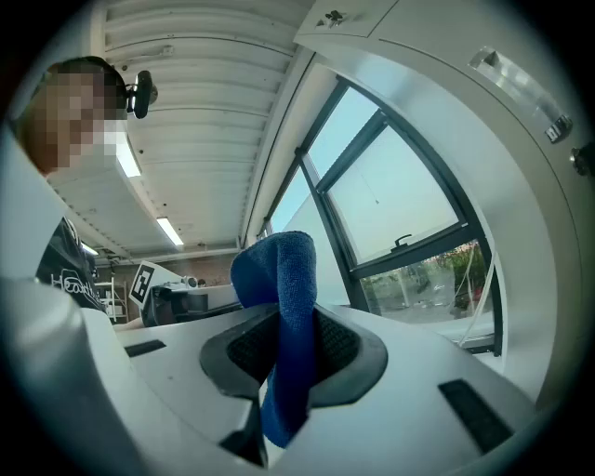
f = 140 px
Say the depth of the folded blue terry cloth near (283, 278).
Options: 0.17 metres | 0.10 metres
-> 0.10 metres
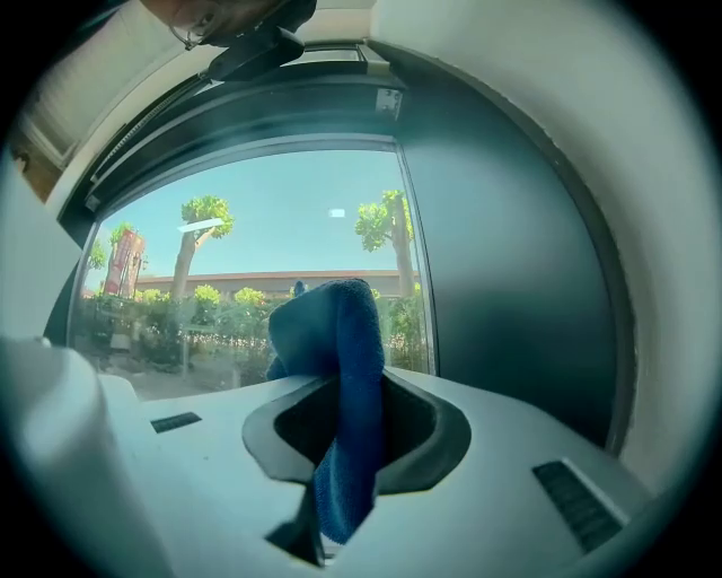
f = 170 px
Say the depth of pixel (354, 409).
Options: 0.21 metres | 0.08 metres | 0.13 metres
-> 0.08 metres
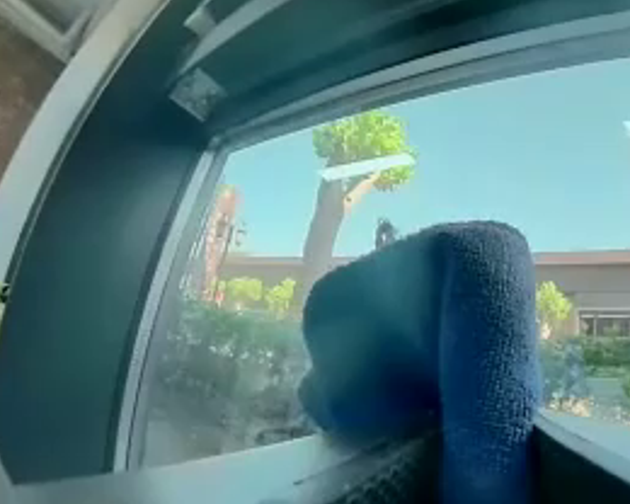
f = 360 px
Say the depth of the cloth near (454, 420).
Options: 0.09 metres | 0.06 metres
-> 0.09 metres
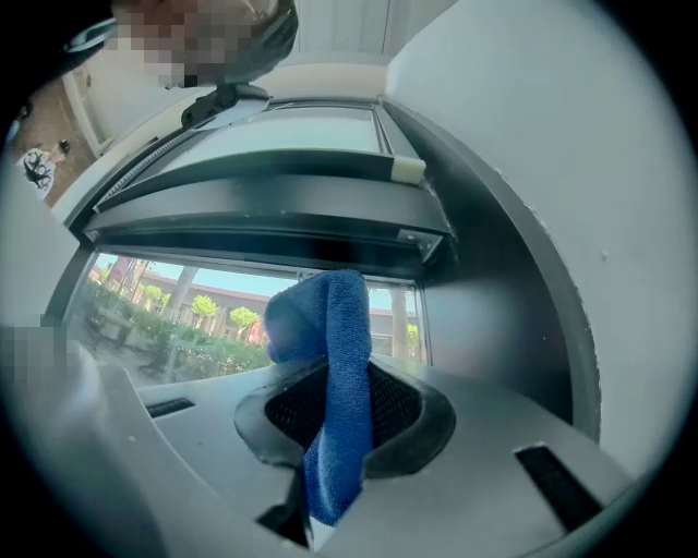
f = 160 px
Say the depth of pixel (292, 317).
Options: 0.11 metres | 0.21 metres
-> 0.11 metres
